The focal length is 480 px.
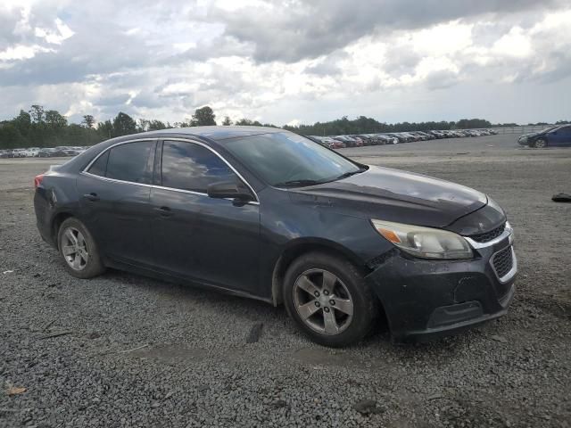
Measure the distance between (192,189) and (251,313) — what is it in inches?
48.0

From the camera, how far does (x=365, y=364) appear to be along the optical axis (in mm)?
3314

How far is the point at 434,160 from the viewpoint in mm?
22172

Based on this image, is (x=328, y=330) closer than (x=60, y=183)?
Yes

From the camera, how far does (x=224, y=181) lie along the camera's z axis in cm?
404

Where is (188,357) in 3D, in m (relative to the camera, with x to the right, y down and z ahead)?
(-0.71, 1.05, 3.53)

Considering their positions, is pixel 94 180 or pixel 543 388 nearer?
pixel 543 388

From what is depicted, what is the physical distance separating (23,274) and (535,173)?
13728mm

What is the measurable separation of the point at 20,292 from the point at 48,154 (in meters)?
70.5

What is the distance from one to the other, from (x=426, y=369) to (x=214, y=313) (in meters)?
1.93

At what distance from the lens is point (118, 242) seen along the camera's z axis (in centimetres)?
484

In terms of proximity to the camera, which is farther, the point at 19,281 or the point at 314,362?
the point at 19,281

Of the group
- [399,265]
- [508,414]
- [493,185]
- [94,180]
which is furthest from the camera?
[493,185]

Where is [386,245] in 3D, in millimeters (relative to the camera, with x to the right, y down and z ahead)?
(677, 212, 3219)

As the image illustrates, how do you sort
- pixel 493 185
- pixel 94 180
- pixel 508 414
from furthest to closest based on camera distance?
pixel 493 185 > pixel 94 180 > pixel 508 414

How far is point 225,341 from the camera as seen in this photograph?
3777 millimetres

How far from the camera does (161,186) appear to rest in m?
4.46

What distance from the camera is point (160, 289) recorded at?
4992 mm

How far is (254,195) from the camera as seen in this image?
3834 millimetres

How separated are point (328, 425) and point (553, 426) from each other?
3.93 feet

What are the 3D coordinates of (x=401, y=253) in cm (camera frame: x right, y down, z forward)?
(77, 26, 319)

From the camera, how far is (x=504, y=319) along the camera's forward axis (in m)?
3.86

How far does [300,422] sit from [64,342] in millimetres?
2137
